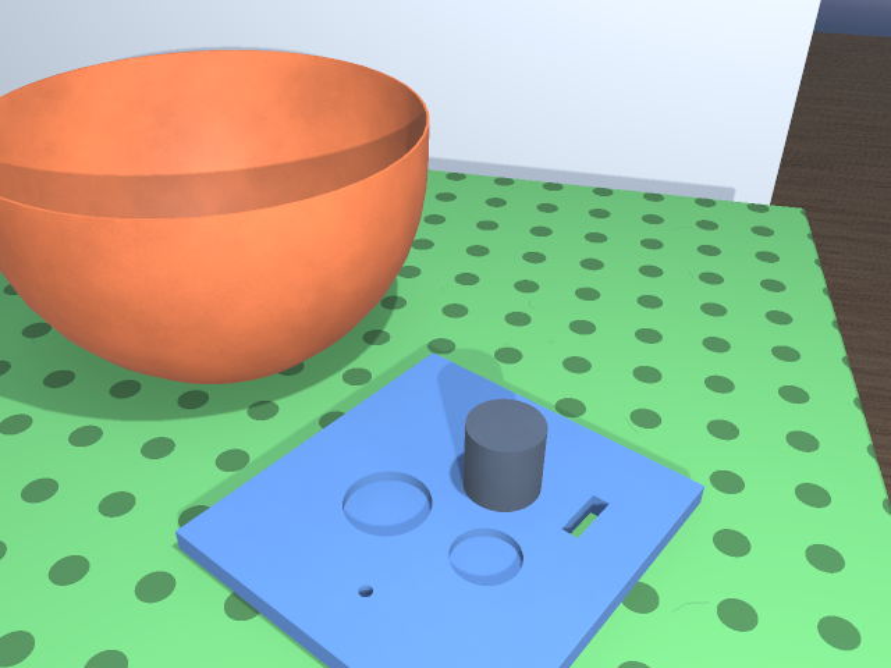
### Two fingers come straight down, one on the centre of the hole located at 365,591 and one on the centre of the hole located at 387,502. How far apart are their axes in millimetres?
43

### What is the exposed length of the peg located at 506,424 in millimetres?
31

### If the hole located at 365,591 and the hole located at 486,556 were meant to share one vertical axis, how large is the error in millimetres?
46

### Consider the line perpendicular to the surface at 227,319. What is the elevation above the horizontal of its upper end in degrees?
13

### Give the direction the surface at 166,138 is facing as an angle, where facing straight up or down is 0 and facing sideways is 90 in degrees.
77

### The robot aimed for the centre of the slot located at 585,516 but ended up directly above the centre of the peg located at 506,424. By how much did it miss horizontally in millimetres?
36

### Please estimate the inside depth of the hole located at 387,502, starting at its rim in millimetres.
5

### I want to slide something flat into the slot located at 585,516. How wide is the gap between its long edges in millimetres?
7

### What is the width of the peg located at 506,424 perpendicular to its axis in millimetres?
31

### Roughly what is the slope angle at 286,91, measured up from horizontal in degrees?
87

